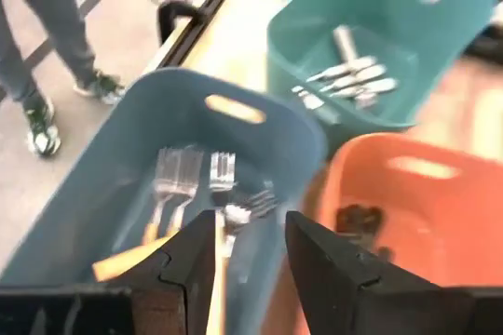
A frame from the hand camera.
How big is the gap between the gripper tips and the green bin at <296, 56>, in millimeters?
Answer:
379mm
